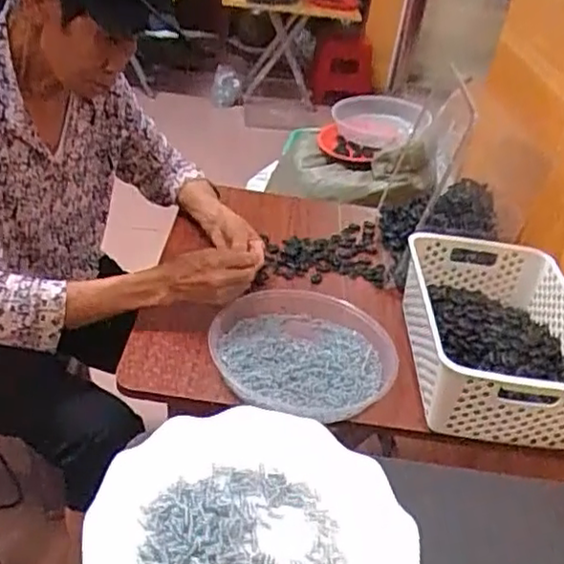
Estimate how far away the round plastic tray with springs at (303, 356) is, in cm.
88.8
